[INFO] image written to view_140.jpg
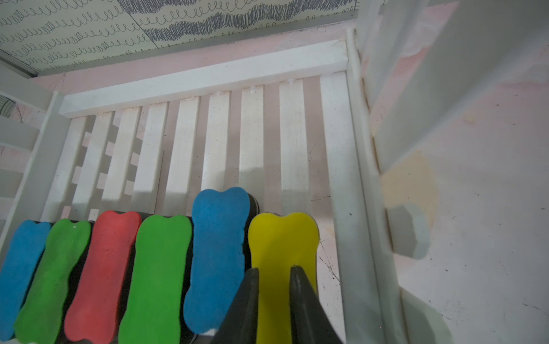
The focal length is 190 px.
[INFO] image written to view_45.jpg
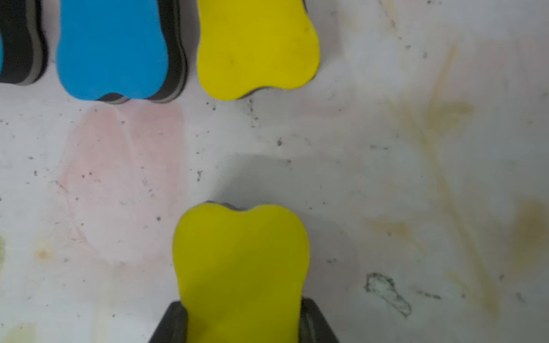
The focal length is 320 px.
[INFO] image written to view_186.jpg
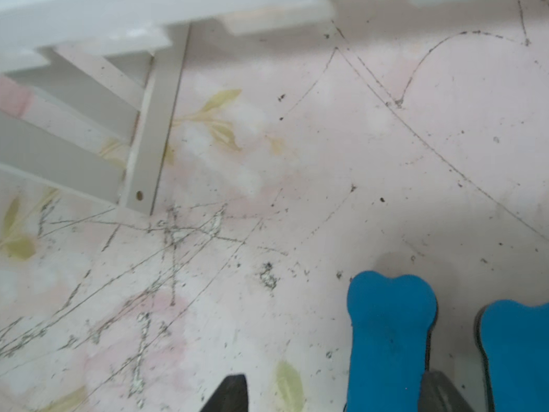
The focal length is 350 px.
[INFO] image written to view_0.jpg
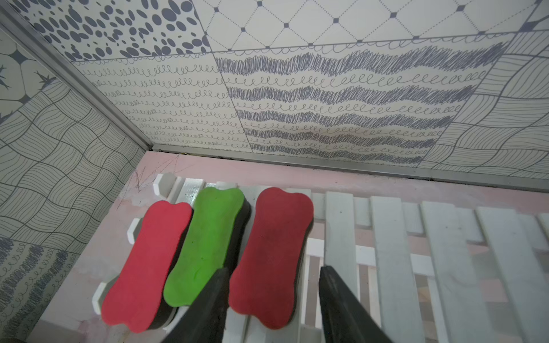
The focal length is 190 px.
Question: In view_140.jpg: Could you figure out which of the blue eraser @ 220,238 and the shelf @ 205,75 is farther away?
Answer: shelf

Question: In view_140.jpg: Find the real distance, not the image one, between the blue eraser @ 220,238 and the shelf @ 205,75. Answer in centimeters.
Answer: 12.5

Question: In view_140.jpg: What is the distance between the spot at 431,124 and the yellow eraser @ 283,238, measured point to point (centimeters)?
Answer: 7.7

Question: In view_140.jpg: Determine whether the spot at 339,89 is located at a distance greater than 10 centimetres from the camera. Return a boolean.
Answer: True

